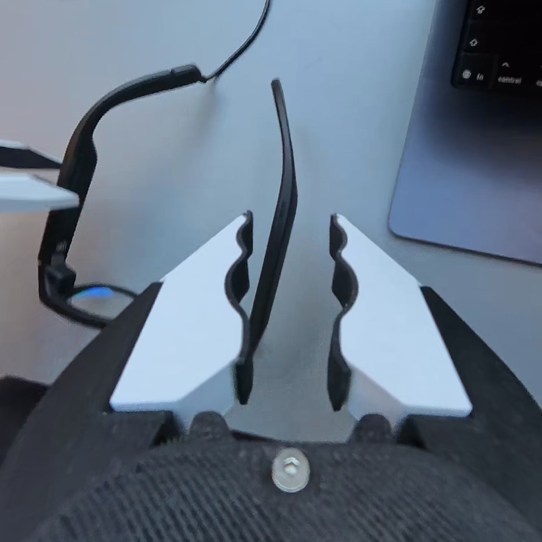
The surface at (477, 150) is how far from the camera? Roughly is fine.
17 cm.

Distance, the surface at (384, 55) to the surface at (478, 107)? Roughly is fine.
7 cm.

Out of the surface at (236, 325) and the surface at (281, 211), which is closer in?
The surface at (236, 325).

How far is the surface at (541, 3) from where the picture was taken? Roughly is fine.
16 cm.

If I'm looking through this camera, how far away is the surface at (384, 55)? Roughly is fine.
19 cm.

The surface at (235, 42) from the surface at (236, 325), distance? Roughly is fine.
23 cm.

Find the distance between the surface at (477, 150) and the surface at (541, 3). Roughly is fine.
9 cm.

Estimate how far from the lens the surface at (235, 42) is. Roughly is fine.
22 cm.

